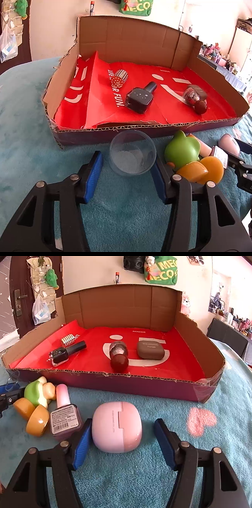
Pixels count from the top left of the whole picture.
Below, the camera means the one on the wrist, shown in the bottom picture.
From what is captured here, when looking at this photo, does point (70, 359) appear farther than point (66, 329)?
No

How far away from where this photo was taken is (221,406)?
128 mm

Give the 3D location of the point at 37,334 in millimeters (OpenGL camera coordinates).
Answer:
(-226, 128, -224)

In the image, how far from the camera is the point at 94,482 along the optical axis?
0.072 metres

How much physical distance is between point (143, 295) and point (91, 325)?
0.597 feet

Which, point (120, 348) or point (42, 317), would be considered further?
point (42, 317)

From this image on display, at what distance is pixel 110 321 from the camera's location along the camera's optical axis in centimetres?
31.9

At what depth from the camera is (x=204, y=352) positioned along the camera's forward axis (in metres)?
0.133

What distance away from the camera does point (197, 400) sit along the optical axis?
0.132 metres

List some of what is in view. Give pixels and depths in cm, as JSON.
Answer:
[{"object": "grey case", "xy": [150, 350], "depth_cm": 19.3}, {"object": "pink case", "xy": [117, 428], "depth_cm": 9.0}, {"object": "pink-capped bottle", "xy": [63, 413], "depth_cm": 10.5}]

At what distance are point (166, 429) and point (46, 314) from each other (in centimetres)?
122.3

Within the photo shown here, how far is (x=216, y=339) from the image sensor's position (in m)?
0.989

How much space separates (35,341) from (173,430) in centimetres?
34.1

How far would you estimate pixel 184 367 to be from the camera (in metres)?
0.176

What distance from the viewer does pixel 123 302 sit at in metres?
0.277

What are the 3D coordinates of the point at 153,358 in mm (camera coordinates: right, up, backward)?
(48, 41, -197)

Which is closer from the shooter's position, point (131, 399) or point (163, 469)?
point (163, 469)

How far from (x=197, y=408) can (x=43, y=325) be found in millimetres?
380
